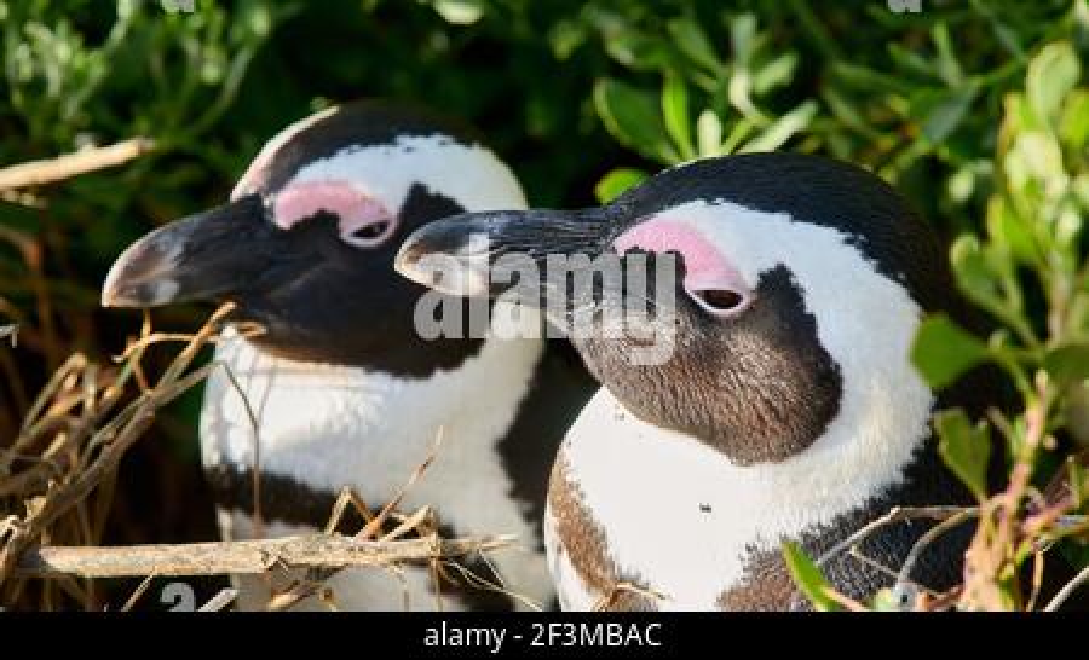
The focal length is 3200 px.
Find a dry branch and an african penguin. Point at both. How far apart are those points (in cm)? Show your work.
Dry branch: at (243, 554), depth ≈ 93.1 cm
African penguin: at (741, 385), depth ≈ 93.2 cm
Gap across the image ≈ 15.3 cm
Depth gap = 93.2 - 93.1 = 0.1 cm
Distance = sqrt(gap across the image^2 + depth gap^2) = sqrt(15.3^2 + 0.1^2) = 15.3 cm
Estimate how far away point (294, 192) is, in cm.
106.8
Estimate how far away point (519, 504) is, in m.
1.09
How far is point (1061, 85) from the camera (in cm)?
90.1
